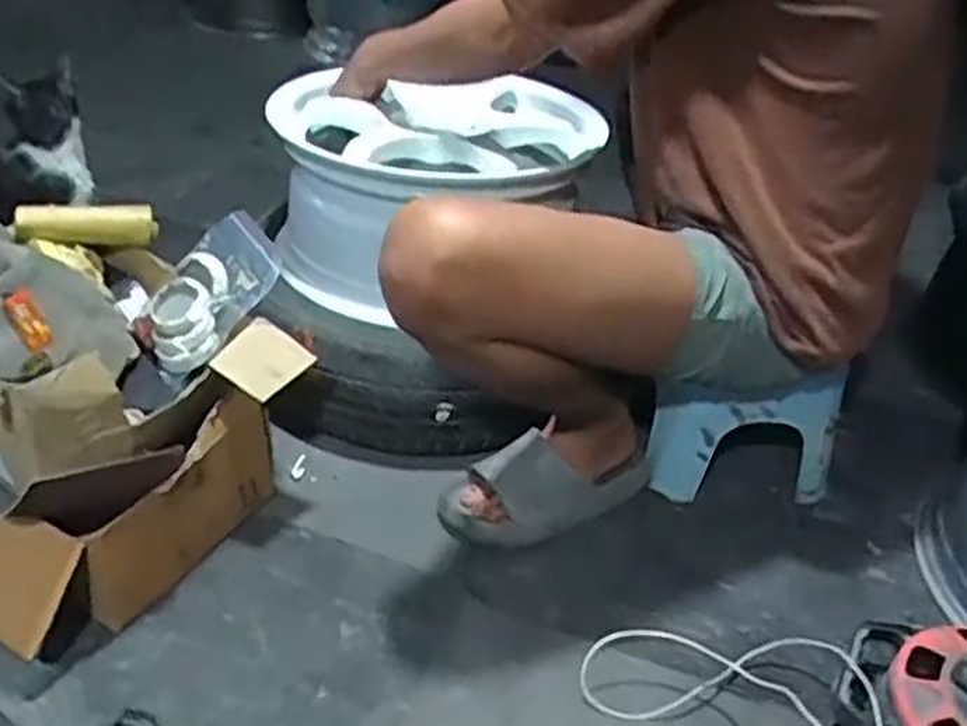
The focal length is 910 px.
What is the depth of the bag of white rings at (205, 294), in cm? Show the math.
Edge pixels: (265, 234), (156, 361)
Physical span ≈ 19.1 cm
Span in the image = √((265 − 156)² + (361 − 234)²) = 167 px
Distance from the camera = focal length × physical span ÷ span in the image = 910 × 19.1 ÷ 167 = 104.1 cm
